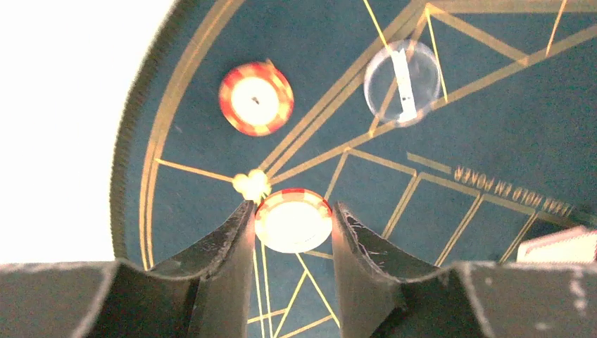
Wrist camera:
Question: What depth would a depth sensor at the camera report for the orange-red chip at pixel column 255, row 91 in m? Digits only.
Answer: 0.178

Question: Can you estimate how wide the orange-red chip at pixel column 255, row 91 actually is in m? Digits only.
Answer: 0.044

